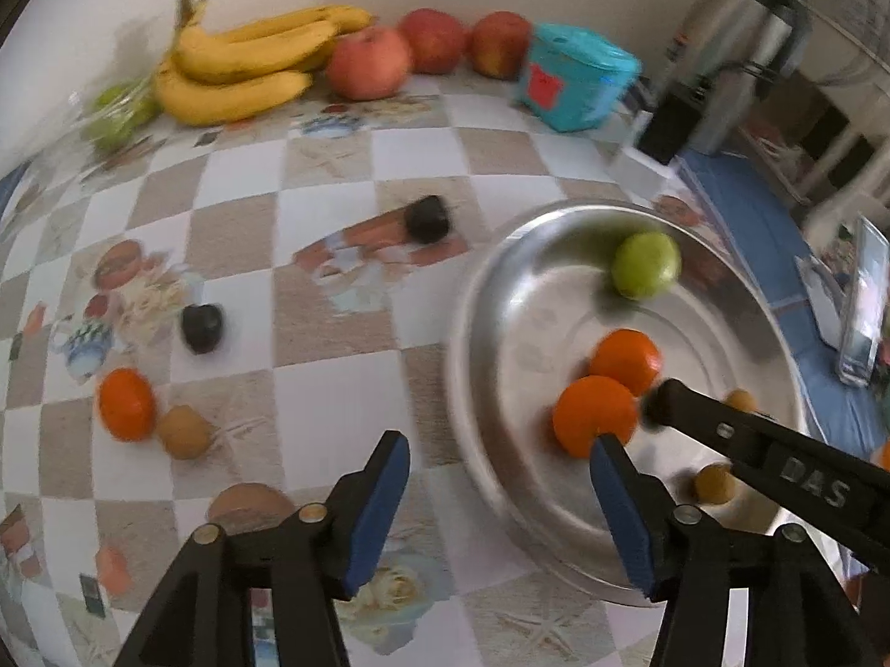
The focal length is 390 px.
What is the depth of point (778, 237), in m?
0.34
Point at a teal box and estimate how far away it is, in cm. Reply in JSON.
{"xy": [574, 75], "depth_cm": 25.8}
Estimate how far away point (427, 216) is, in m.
0.21
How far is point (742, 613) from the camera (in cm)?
15.9
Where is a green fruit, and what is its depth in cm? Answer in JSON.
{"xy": [647, 259], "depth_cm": 21.5}
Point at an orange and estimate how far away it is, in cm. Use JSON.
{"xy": [595, 406], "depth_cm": 16.5}
